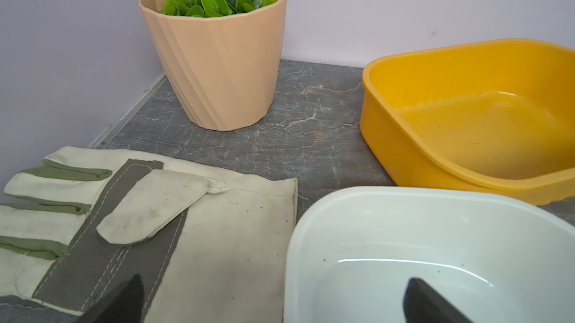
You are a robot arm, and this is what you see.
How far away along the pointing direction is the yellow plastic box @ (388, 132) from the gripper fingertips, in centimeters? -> About 14.6 centimeters
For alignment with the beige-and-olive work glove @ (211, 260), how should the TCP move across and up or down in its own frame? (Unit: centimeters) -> 3.9 centimeters left / 7.2 centimeters down
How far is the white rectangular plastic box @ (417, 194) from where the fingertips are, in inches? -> About 4.7 inches
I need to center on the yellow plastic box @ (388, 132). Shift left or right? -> Right
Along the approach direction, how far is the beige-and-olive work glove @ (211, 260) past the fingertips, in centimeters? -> About 7.7 centimeters
